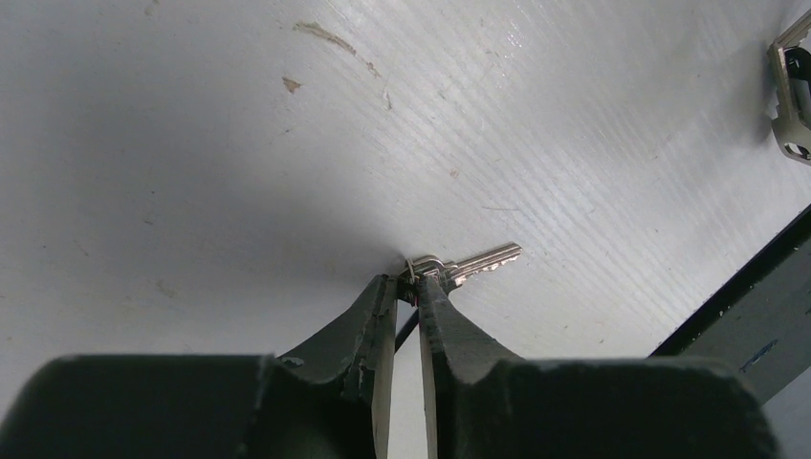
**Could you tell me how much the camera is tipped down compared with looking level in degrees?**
58

